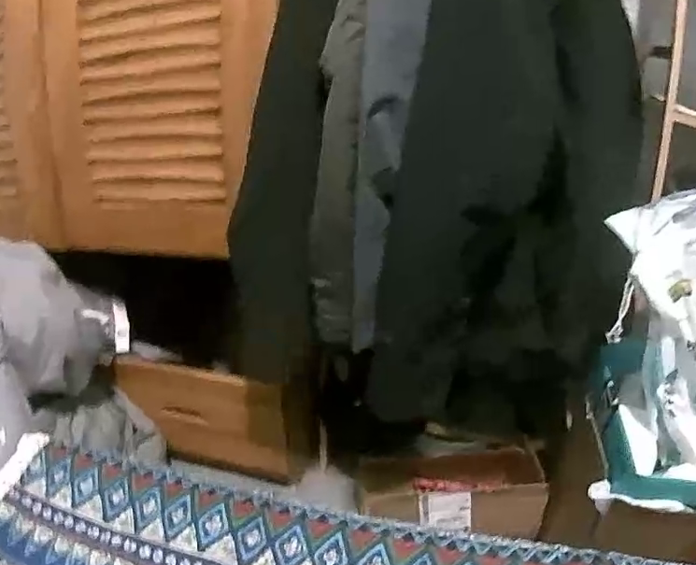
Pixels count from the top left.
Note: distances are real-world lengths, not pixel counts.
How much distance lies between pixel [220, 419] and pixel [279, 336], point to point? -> 30.5cm.
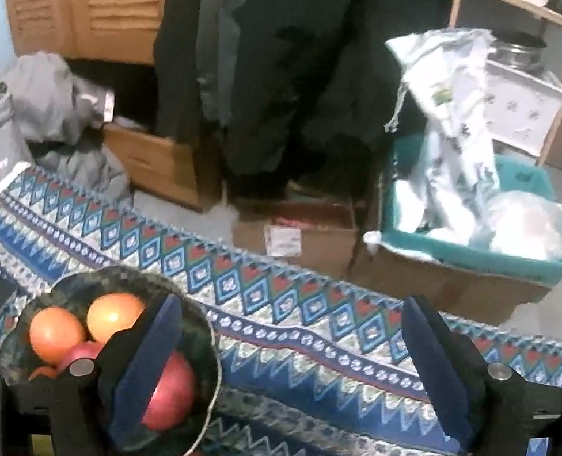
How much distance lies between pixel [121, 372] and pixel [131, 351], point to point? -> 0.8cm.
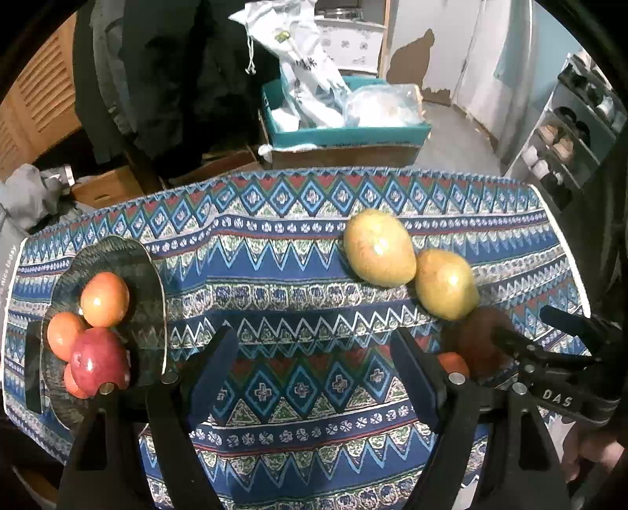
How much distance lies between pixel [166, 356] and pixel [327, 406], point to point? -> 14.0cm.
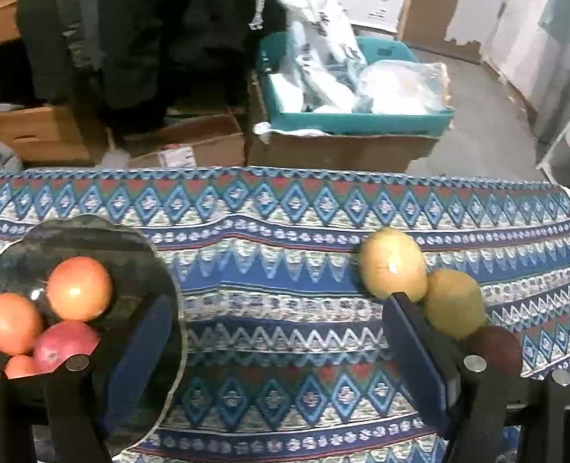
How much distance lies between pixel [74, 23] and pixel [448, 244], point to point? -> 67.4cm.
